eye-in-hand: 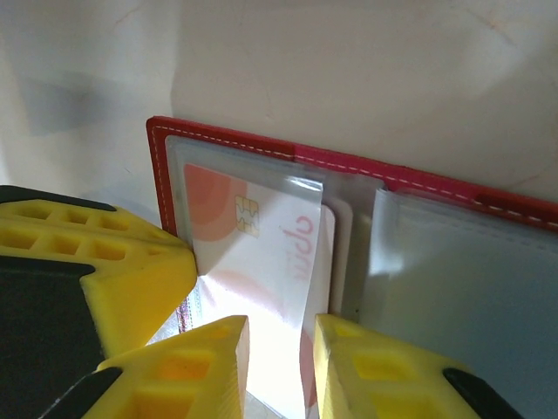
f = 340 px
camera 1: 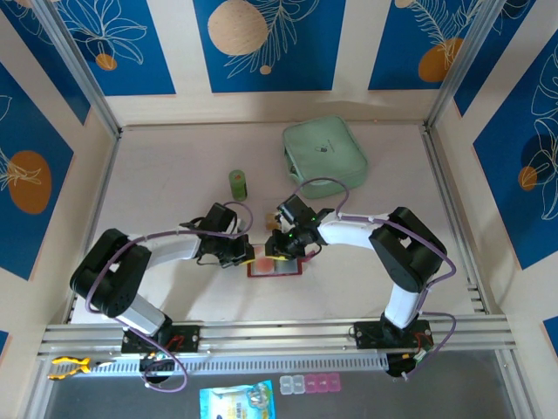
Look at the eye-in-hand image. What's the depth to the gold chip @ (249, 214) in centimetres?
It's about 9.9 centimetres away.
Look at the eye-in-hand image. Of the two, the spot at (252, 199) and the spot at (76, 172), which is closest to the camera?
The spot at (252, 199) is closer.
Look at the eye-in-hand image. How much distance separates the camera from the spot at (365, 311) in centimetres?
Approximately 8.8 centimetres.
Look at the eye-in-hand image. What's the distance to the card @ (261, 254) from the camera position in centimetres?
Estimated at 10.2 centimetres.
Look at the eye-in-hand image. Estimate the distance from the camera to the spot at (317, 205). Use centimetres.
About 8.4 centimetres from the camera.
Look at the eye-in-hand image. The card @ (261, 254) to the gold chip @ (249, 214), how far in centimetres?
Around 1.3 centimetres.
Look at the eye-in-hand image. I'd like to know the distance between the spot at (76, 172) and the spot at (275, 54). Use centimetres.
They're about 14.9 centimetres apart.
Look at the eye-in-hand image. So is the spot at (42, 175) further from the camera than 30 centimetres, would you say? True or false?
False
